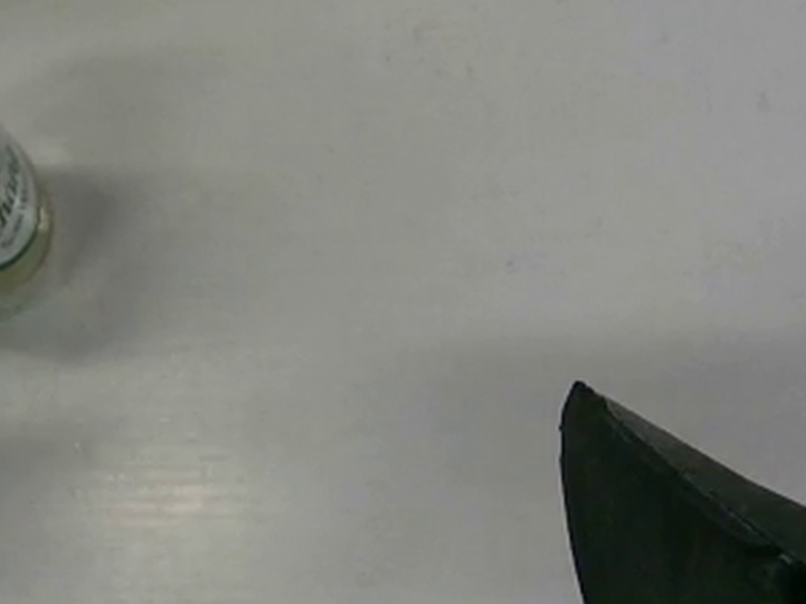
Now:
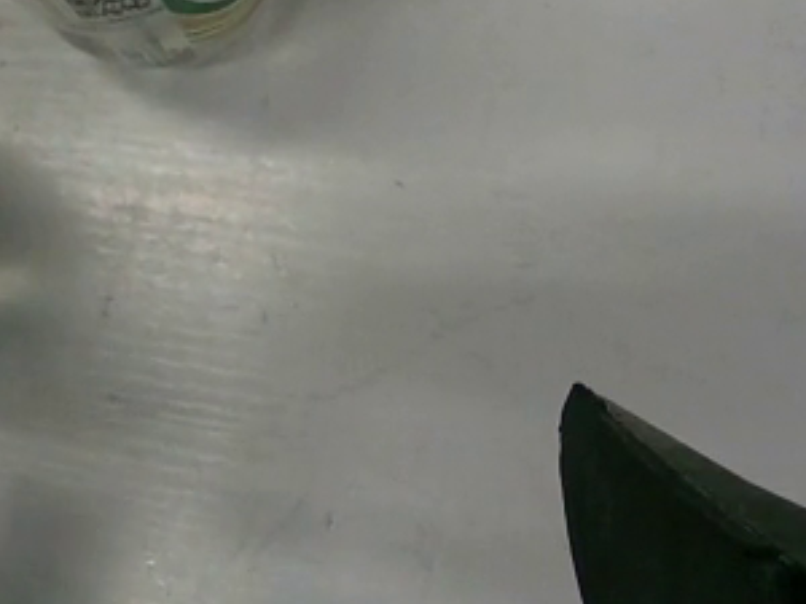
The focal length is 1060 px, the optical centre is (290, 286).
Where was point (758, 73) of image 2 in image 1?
[402, 256]
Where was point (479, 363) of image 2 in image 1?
[235, 498]
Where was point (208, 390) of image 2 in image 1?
[37, 556]
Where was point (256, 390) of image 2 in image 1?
[73, 549]
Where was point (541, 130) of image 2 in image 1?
[258, 321]
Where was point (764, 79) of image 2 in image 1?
[407, 259]
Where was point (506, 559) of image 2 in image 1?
out of view
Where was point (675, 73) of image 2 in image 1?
[345, 266]
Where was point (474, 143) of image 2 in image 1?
[211, 338]
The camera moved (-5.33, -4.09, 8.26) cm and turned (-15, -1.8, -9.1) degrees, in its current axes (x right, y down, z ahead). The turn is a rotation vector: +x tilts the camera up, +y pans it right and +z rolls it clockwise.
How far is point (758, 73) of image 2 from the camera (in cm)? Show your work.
Match in image 1: (402, 256)
Lens distortion: small
With the camera's turn undone = (402, 256) rotated by (15, 1.8, 9.1) degrees = (467, -8)
Shift in x = 467 - 758 = -291 px
Pixels from centre = 467 - 290 = 177 px
Depth = (focal length * move right - pixels from centre * move ahead) / shift = (1060 * (-5.33) - 177 * 8.26) / (-291) = (-5649.8 - 1462.02) / (-291) = -7111.82 / (-291) = 24.4 cm
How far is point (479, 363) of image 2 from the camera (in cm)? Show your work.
Match in image 1: (235, 498)
Lens distortion: small
With the camera's turn undone = (235, 498) rotated by (15, 1.8, 9.1) degrees = (259, 210)
Shift in x = 259 - 479 = -220 px
Pixels from centre = 259 - 290 = -31 px
Depth = (focal length * move right - pixels from centre * move ahead) / shift = (1060 * (-5.33) - (-31) * 8.26) / (-220) = (-5649.8 - (-256.06)) / (-220) = -5393.74 / (-220) = 24.5 cm
